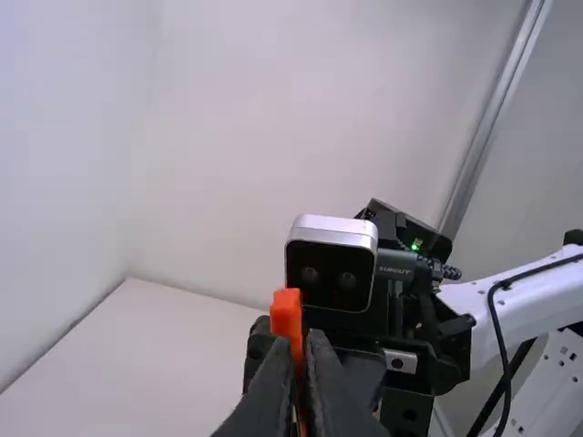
**Question:** What's the depth to the surface at [53, 379]? Tell me briefly.
**Answer:** Looks like 60.6 cm.

**Question:** What's the depth to the surface at [411, 333]? Tell me briefly.
**Answer:** Looks like 27.1 cm.

**Question:** What's the depth to the surface at [15, 374]? Tell me briefly.
**Answer:** Looks like 60.6 cm.

**Question:** What's the depth to the surface at [351, 324]? Tell me briefly.
**Answer:** Looks like 19.8 cm.

**Question:** What's the depth to the surface at [433, 179]? Tell me briefly.
**Answer:** Looks like 90.2 cm.

**Question:** What's the depth to the surface at [75, 139]? Tell me briefly.
**Answer:** Looks like 62.3 cm.

**Question:** What's the distance from my viewpoint to the surface at [547, 24]? Answer in a sentence.
**Answer:** I'd say 78.7 cm.

**Question:** Could you tell me how far apart the surface at [433, 179] and the surface at [351, 324] really are? Tell me briefly.
**Answer:** Looks like 78.7 cm.

